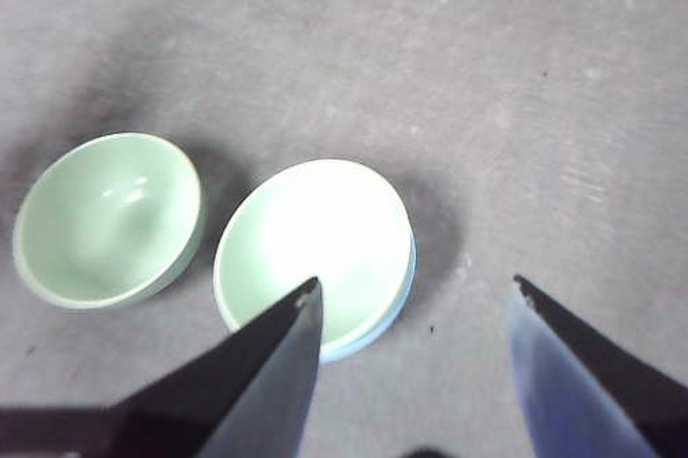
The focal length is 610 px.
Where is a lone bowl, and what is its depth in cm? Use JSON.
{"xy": [107, 218], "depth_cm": 49.5}
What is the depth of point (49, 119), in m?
0.551
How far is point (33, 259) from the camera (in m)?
0.440
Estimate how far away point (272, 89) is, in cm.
54.5
